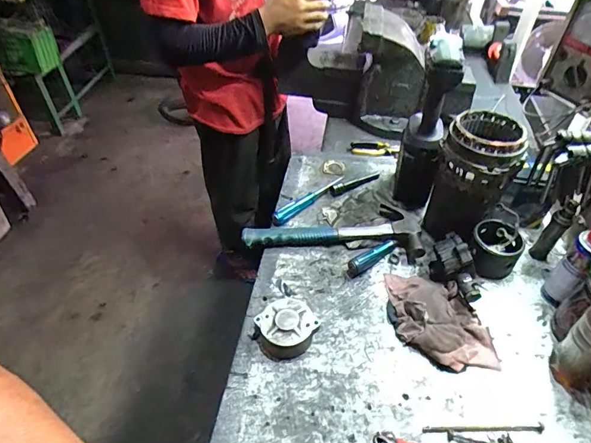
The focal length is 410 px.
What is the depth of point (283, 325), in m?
0.595
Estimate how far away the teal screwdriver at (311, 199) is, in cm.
84.0
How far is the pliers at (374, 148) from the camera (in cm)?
102.2
